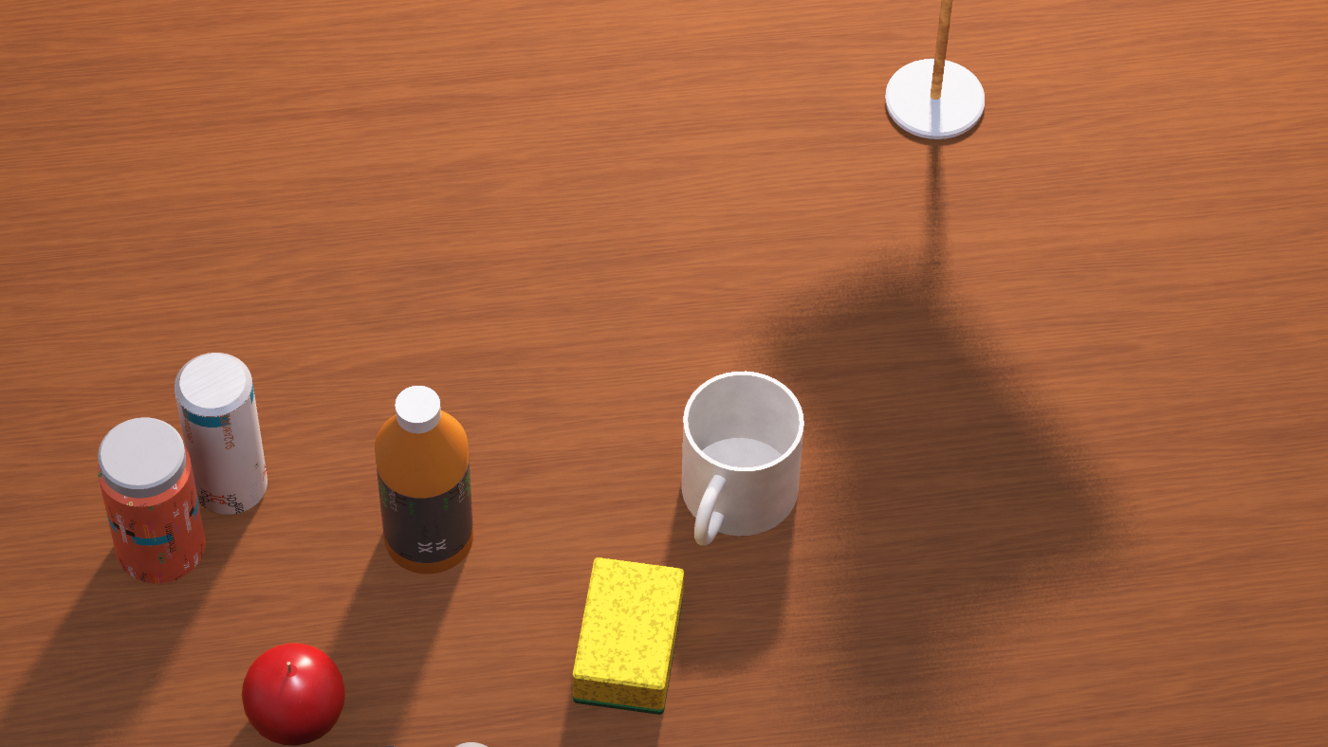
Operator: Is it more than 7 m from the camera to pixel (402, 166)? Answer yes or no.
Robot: no
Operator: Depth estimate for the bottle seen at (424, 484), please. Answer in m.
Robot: 2.31 m
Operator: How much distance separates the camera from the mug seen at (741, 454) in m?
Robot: 2.46 m
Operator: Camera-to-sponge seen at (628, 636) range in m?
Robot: 2.34 m
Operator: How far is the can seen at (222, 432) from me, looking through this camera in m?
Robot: 2.34 m
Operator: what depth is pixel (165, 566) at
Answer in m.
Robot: 2.38 m
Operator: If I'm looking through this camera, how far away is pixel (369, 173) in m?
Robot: 2.61 m
